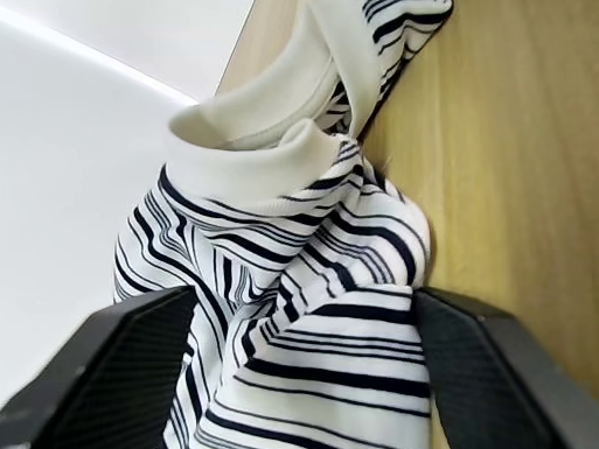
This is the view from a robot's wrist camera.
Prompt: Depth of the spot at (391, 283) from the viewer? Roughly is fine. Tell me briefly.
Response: 11 centimetres, roughly.

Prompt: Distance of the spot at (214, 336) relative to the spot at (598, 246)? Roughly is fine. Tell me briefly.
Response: Roughly 13 centimetres.

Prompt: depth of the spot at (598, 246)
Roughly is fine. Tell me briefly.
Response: The camera is 8 centimetres from the spot at (598, 246).

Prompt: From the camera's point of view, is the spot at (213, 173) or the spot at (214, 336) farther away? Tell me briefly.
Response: That's the spot at (214, 336).

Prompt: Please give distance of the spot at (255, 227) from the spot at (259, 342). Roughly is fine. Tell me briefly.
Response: Just about 4 centimetres.

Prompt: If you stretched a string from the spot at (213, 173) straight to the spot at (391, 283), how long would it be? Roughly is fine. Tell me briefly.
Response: roughly 6 centimetres

